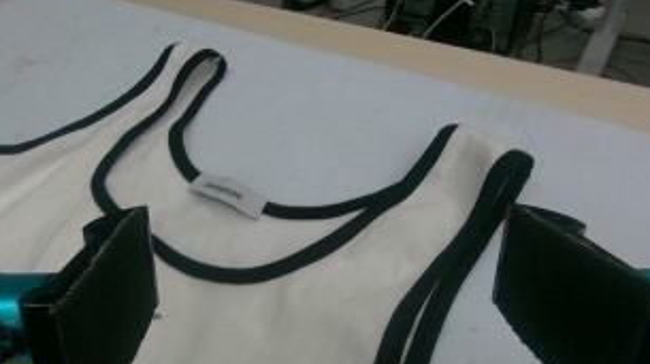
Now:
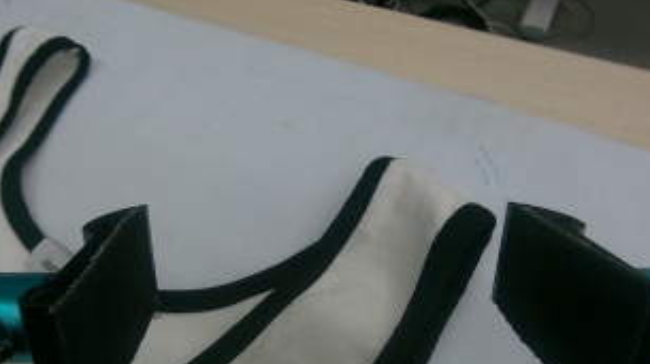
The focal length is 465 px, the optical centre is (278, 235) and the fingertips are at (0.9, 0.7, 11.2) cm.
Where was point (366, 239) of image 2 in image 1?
[439, 176]
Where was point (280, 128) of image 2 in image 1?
[371, 114]
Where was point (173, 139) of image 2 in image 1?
[291, 117]
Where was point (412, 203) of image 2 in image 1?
[473, 152]
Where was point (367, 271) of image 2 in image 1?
[438, 197]
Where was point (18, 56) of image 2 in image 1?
[177, 61]
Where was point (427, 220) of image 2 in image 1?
[483, 161]
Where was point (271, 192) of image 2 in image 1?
[366, 151]
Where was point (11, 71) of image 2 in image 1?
[172, 70]
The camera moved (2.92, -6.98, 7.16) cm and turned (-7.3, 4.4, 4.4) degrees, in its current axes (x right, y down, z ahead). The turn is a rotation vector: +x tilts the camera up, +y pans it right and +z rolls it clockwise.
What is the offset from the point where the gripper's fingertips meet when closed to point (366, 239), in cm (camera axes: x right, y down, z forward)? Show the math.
In image 1: (439, 176)
Lens distortion: small
With the camera's turn undone = (439, 176) rotated by (7.3, -4.4, -4.4) degrees = (396, 106)
Disparity in y = 106 - 239 = -133 px
Pixels from centre = 106 - 235 = -129 px
Depth = (focal length * move down - pixels from centre * move ahead) / disparity = (465 * (-6.98) - (-129) * 7.16) / (-133) = (-3245.7 - (-923.64)) / (-133) = -2322.06 / (-133) = 17.5 cm
Right of the camera = (x - centre x) * depth / focal length = (366 - 278) * 17.5 / 465 = 3.3 cm
Down from the camera = (y - centre y) * depth / focal length = (239 - 235) * 17.5 / 465 = 0.2 cm
Offset = (right, down, depth) - fingertips = (3.3, 0.2, 17.5) - (0.9, 0.7, 11.2) = (2.4, -0.5, 6.3) cm
Between the fingers? no
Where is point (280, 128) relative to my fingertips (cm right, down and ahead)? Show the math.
In image 1: (371, 114)
Lens distortion: small
With the camera's turn undone = (371, 114) rotated by (7.3, -4.4, -4.4) degrees = (325, 44)
Disparity in y = 44 - 128 = -84 px
Pixels from centre = 44 - 235 = -191 px
Depth = (focal length * move down - pixels from centre * move ahead) / disparity = (465 * (-6.98) - (-191) * 7.16) / (-84) = (-3245.7 - (-1367.56)) / (-84) = -1878.14 / (-84) = 22.4 cm
Right of the camera = (x - centre x) * depth / focal length = (280 - 278) * 22.4 / 465 = 0.1 cm
Down from the camera = (y - centre y) * depth / focal length = (128 - 235) * 22.4 / 465 = -5.2 cm
Offset = (right, down, depth) - fingertips = (0.1, -5.2, 22.4) - (0.9, 0.7, 11.2) = (-0.8, -5.9, 11.2) cm
Between the fingers? no
